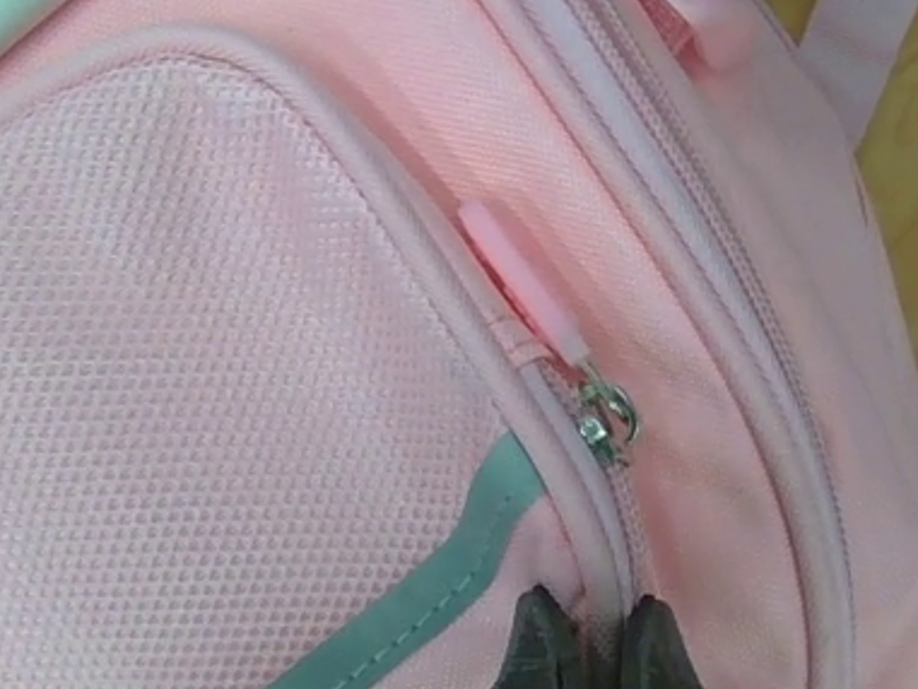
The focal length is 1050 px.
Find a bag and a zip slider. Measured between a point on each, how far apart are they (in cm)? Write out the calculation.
Bag: at (345, 319), depth ≈ 14.6 cm
Zip slider: at (608, 422), depth ≈ 14.3 cm
Gap across the image ≈ 4.0 cm
Depth gap = 14.6 − 14.3 = 0.3 cm
Distance = √(gap across the image² + depth gap²) = √(4.0² + 0.3²) = 4.0 cm
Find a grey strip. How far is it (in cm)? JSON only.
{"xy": [422, 603], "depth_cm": 14.5}
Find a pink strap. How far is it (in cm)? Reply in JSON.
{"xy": [849, 80], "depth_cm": 28.1}
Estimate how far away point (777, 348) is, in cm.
15.1
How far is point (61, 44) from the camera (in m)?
0.157
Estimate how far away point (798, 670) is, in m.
0.154
